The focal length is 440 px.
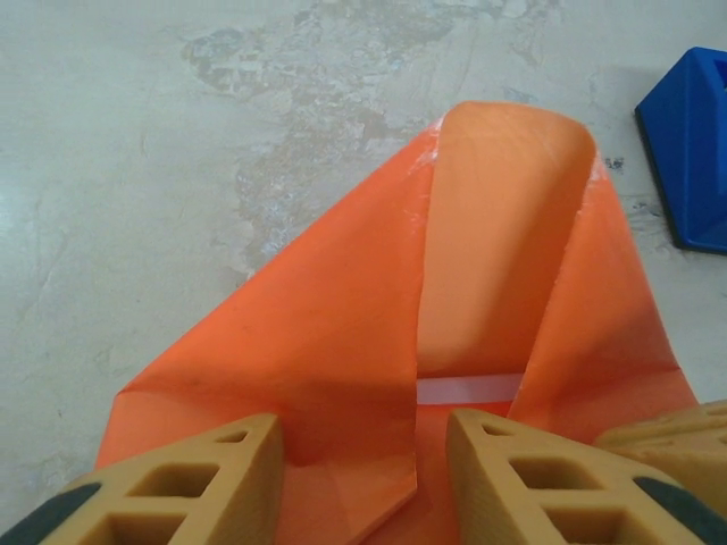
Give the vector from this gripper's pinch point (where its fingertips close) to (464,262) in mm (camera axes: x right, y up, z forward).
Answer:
(21, 36, 0)

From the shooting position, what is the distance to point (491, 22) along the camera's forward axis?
436 mm

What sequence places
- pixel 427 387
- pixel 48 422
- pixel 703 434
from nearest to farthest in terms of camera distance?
pixel 703 434
pixel 427 387
pixel 48 422

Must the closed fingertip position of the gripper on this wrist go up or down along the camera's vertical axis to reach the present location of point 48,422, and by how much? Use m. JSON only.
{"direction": "down", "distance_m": 0.043}

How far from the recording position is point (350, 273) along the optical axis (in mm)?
81

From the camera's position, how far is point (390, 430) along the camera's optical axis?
0.09 metres

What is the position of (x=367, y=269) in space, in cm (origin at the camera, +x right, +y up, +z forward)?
(0.2, 0.0, 8.1)

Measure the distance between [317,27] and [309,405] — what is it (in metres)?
0.39

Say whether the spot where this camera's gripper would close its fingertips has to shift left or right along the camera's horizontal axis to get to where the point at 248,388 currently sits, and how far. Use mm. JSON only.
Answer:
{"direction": "left", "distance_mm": 23}

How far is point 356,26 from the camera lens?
402 millimetres

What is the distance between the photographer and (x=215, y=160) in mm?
311

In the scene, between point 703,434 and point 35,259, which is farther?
point 35,259

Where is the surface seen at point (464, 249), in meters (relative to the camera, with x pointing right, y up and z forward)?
(0.022, 0.004, 0.093)

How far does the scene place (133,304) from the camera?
255mm

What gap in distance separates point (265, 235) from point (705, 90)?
1.117 ft

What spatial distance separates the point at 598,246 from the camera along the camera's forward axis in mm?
88

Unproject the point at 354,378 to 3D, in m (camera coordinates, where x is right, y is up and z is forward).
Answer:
(-0.001, -0.021, 0.087)

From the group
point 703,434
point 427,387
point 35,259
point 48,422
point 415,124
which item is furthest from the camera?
point 415,124

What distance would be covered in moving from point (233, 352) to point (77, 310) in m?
0.21

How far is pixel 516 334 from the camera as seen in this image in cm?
10.2

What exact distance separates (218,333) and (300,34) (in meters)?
0.37

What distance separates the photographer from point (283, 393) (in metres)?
0.09

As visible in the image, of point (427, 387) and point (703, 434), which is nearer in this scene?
point (703, 434)

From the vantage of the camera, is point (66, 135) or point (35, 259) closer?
point (35, 259)

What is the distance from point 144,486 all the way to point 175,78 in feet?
1.14

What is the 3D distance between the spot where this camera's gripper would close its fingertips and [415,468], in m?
0.01
